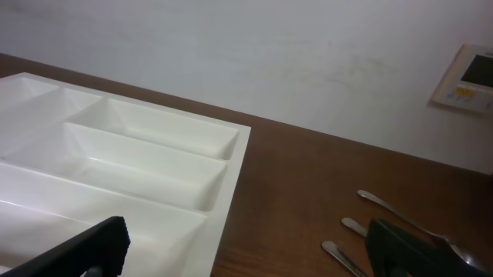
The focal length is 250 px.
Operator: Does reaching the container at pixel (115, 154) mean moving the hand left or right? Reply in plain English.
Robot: Relative to the end effector, the container at pixel (115, 154) falls on the left.
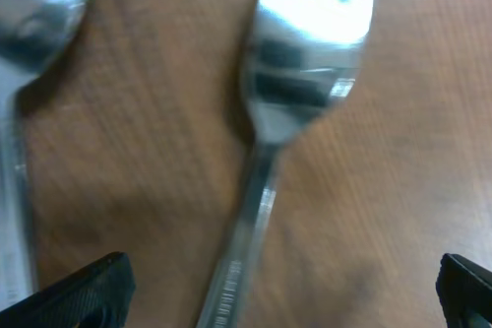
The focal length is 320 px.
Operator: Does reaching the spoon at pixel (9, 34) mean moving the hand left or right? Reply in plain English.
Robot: Relative to the end effector, the spoon at pixel (9, 34) falls on the left.
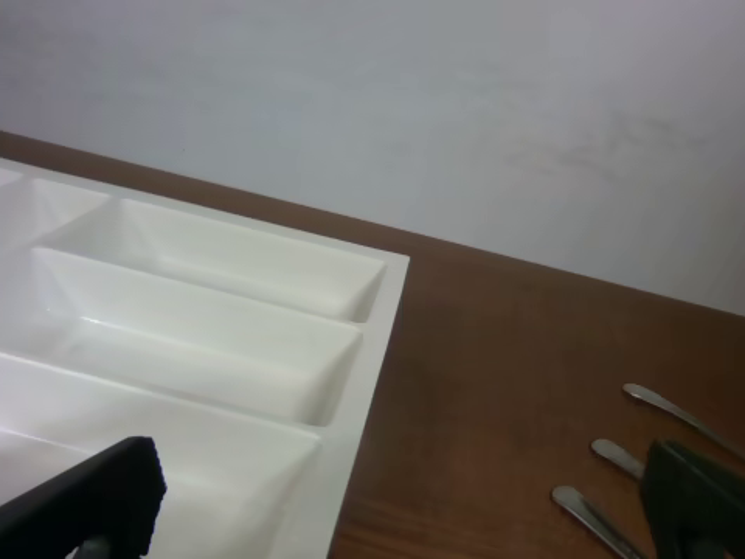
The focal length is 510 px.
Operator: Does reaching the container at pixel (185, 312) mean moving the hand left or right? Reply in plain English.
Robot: Relative to the end effector, the container at pixel (185, 312) falls on the left.
